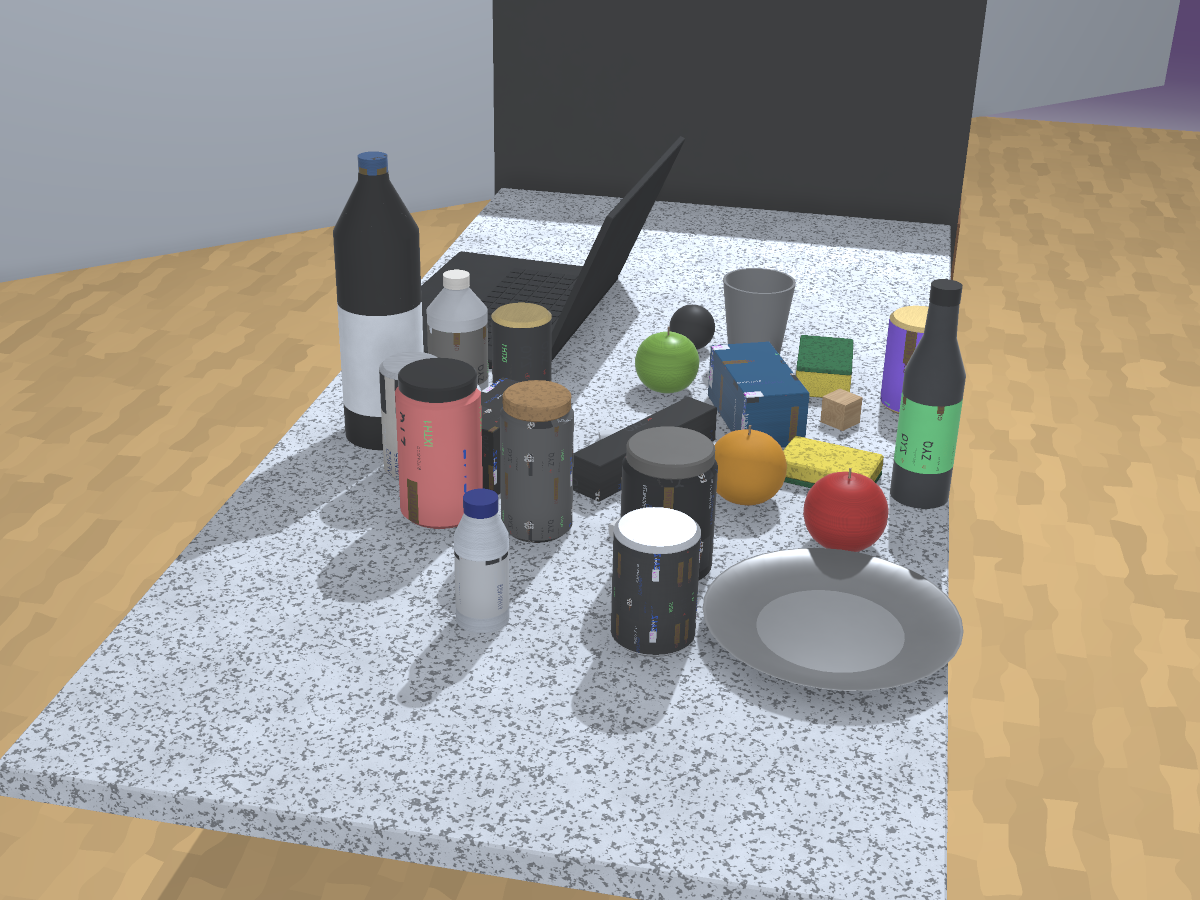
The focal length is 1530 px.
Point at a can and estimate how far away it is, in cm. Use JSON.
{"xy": [521, 342], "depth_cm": 166.0}
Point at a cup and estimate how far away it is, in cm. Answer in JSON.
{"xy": [757, 305], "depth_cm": 180.6}
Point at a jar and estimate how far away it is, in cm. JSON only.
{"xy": [438, 440], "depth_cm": 144.8}
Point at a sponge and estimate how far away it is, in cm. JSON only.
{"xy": [824, 364], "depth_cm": 178.0}
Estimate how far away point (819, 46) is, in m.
2.276
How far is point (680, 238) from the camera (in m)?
2.275
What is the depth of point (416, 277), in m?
1.587
